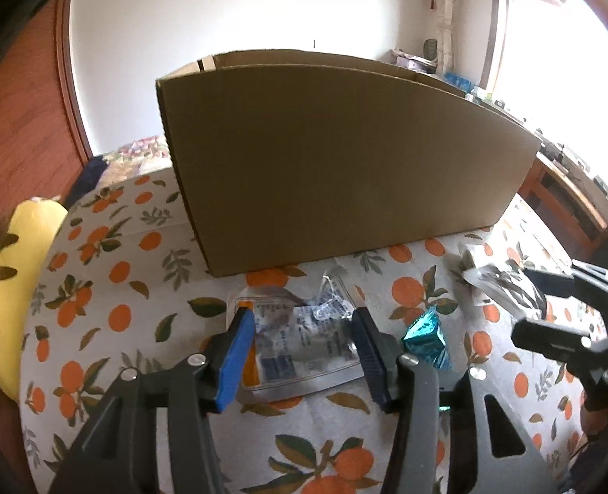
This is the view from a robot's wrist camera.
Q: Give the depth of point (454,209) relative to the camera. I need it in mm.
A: 165 mm
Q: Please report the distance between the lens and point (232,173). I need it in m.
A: 0.096 m
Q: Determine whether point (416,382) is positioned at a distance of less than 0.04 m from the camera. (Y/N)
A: N
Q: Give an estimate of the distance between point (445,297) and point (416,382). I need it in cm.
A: 11.4 cm
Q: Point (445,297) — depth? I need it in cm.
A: 15.2 cm
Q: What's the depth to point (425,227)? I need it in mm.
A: 172 mm
